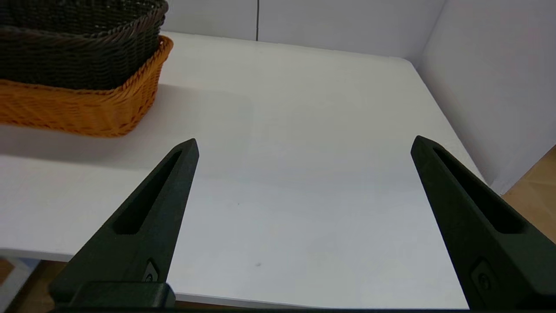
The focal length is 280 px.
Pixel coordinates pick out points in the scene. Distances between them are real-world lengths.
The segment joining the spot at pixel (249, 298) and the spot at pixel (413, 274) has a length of 16 centimeters.
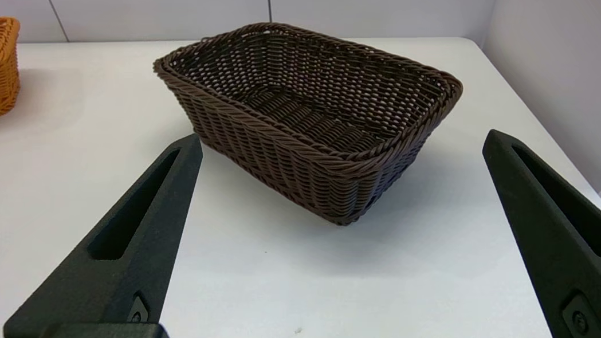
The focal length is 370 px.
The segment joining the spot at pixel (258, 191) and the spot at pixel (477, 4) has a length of 57 centimeters.
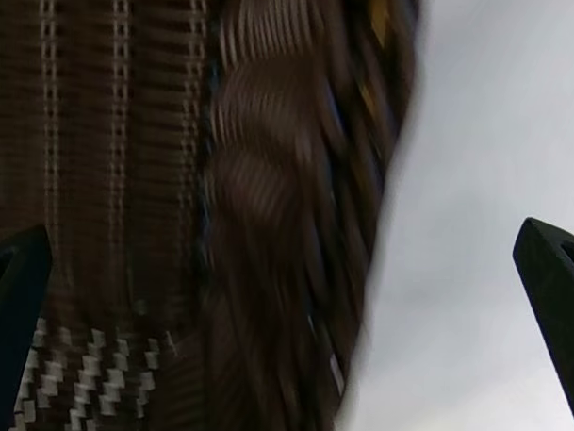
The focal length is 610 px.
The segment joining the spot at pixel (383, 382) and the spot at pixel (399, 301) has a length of 4 centimeters.
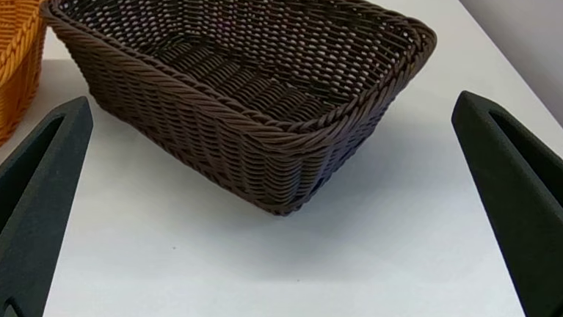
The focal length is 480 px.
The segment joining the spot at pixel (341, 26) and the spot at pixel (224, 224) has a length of 20 centimeters.
